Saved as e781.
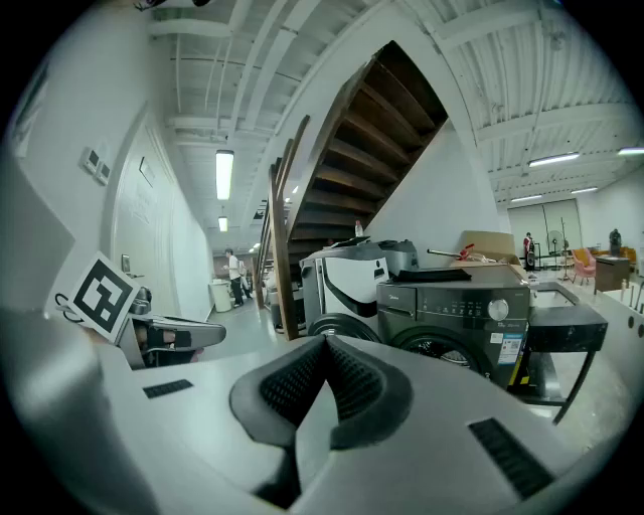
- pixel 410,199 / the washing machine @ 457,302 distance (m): 1.9
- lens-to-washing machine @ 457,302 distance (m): 0.4
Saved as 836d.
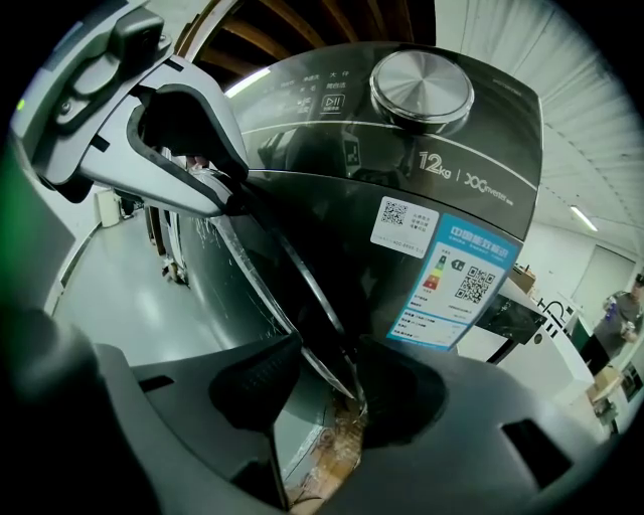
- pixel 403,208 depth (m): 0.1
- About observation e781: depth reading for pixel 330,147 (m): 1.2
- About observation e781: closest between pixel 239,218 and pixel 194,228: pixel 194,228
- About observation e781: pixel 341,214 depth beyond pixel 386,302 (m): 1.5
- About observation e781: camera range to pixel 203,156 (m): 1.7
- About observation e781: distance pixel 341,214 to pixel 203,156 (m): 2.3
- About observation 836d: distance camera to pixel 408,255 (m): 0.1
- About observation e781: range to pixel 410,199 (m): 1.9
